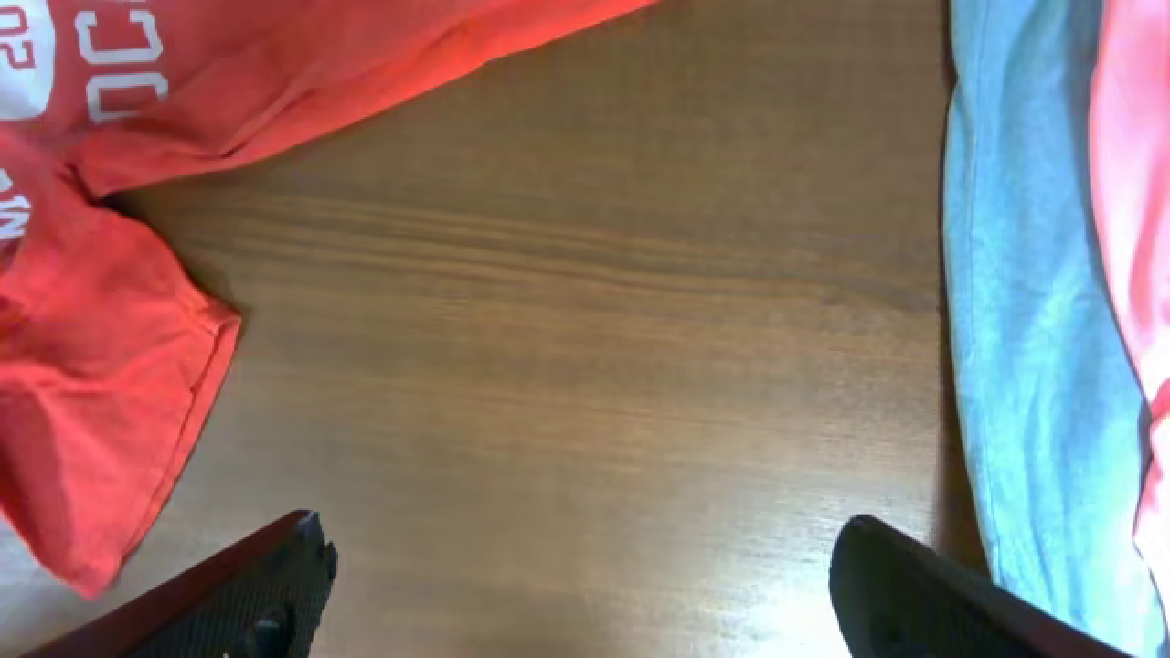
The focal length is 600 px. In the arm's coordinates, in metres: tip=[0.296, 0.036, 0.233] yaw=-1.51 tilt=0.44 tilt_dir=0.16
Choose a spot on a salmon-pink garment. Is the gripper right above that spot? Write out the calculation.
Salmon-pink garment: at (1130, 79)
Where the gripper would land: (603, 391)
Gap right in the image ≈ 0.264 m
Gap up in the image ≈ 0.161 m
Image right, in the arm's axes = (cos(yaw), sin(yaw)) = (cos(-1.51), sin(-1.51)) = (0.061, -0.998)
Image up, in the arm's axes = (-sin(yaw), cos(yaw)) = (0.998, 0.061)
Move = gap right * image right + gap up * image up = 0.264 * (0.061, -0.998) + 0.161 * (0.998, 0.061) = (0.177, -0.254) m
Goal = tip + move = (0.296, 0.036) + (0.177, -0.254) = (0.473, -0.218) m
Distance to move = sqrt(0.177^2 + (-0.254)^2) = 0.310 m
Lined up (within 0.02 m)? 0.310 >= 0.02, so no
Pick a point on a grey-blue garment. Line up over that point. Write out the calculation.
Grey-blue garment: at (1050, 399)
Where the gripper would land: (603, 391)
Gap right in the image ≈ 0.235 m
Gap up in the image ≈ -0.001 m
Image right, in the arm's axes = (cos(yaw), sin(yaw)) = (cos(-1.51), sin(-1.51)) = (0.061, -0.998)
Image up, in the arm's axes = (-sin(yaw), cos(yaw)) = (0.998, 0.061)
Move = gap right * image right + gap up * image up = 0.235 * (0.061, -0.998) + (-0.001) * (0.998, 0.061) = (0.013, -0.235) m
Goal = tip + move = (0.296, 0.036) + (0.013, -0.235) = (0.309, -0.199) m
Distance to move = sqrt(0.013^2 + (-0.235)^2) = 0.235 m
Lined up to begin with (within 0.02 m)? 0.235 >= 0.02, so no
